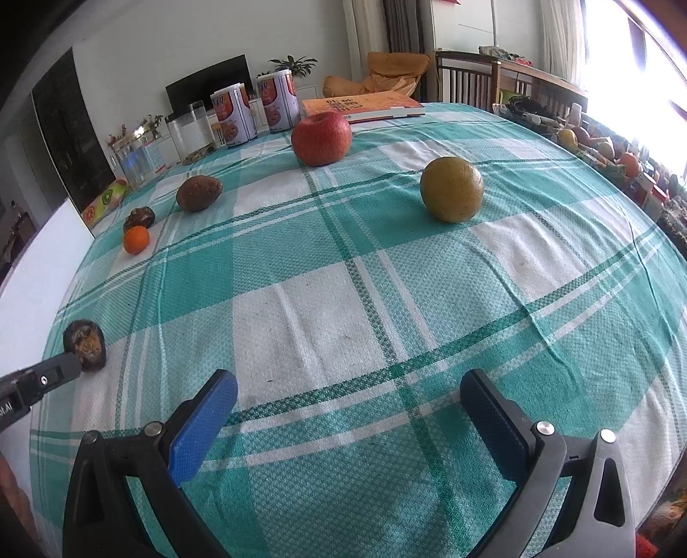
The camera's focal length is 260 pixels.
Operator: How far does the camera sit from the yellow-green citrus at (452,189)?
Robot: ~15.6 cm
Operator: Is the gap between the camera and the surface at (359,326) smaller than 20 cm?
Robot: yep
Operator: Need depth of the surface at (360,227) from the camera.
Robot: ~18.9 cm
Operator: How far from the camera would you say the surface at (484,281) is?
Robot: ~14.3 cm
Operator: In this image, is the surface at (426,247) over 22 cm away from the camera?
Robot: nope
